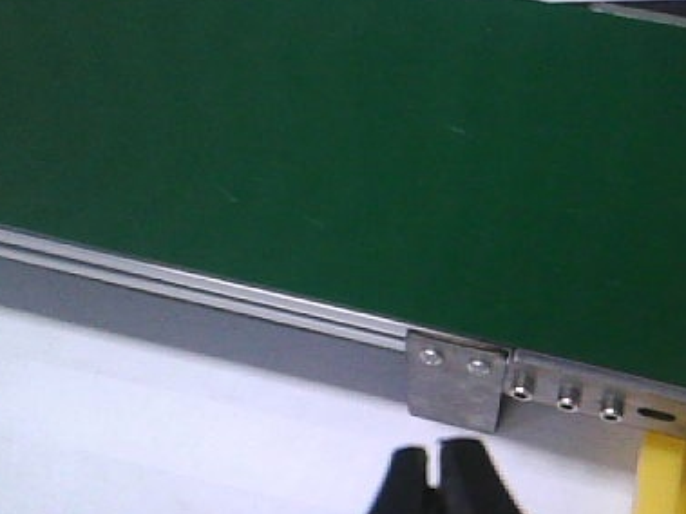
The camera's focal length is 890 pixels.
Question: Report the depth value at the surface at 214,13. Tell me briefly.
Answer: Maybe 35.5 cm.

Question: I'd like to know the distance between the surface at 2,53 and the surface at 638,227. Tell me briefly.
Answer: Around 24.2 cm, point to point.

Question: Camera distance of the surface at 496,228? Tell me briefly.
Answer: 29.7 cm from the camera.

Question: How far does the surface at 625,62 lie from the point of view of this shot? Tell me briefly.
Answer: 32.9 cm from the camera.

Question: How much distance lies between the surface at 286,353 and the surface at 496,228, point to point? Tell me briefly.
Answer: They're about 10.7 cm apart.

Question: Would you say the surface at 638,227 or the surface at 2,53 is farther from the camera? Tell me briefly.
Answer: the surface at 2,53

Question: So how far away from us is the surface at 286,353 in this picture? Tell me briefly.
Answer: I'd say 35.8 cm.

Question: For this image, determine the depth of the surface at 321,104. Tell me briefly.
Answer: That's 32.9 cm.

